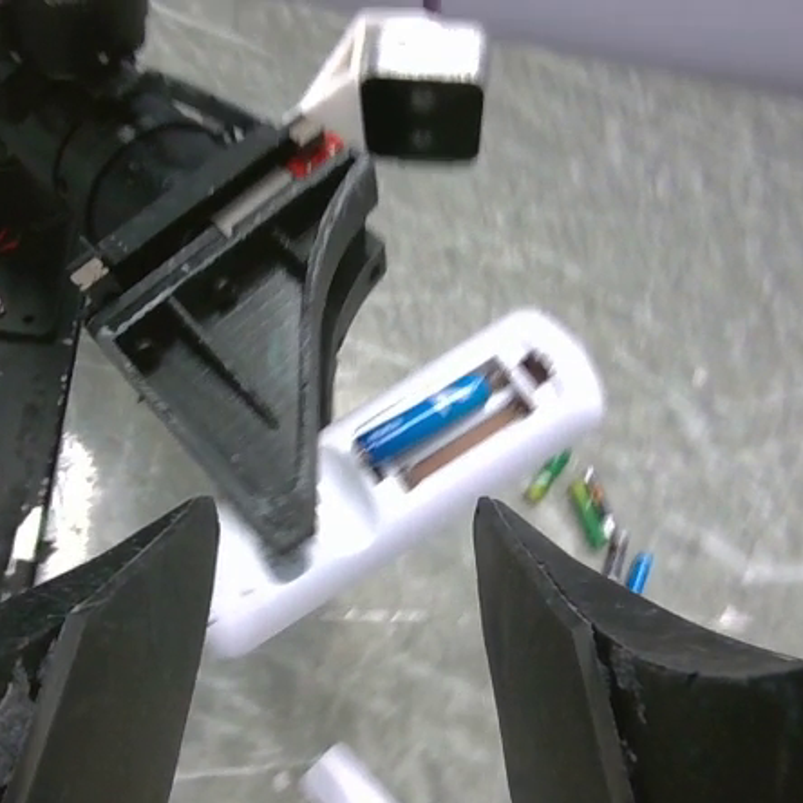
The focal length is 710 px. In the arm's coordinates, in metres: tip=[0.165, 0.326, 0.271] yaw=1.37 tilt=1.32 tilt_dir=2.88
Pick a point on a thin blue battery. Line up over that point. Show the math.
Thin blue battery: at (420, 424)
Spot straight below the gripper: (308, 582)
Gap right in the image: about 0.030 m
Gap up in the image: about 0.045 m
Image right, in the arm's axes = (cos(yaw), sin(yaw)) = (cos(1.37), sin(1.37)) = (0.199, 0.980)
Image up, in the arm's axes = (-sin(yaw), cos(yaw)) = (-0.980, 0.199)
Move = gap right * image right + gap up * image up = 0.030 * (0.199, 0.980) + 0.045 * (-0.980, 0.199) = (-0.038, 0.038) m
Goal = tip + move = (0.165, 0.326) + (-0.038, 0.038) = (0.127, 0.364) m
Length of the move = sqrt((-0.038)^2 + 0.038^2) = 0.054 m
Lined up before the move (within 0.02 m)? 0.054 >= 0.02, so no
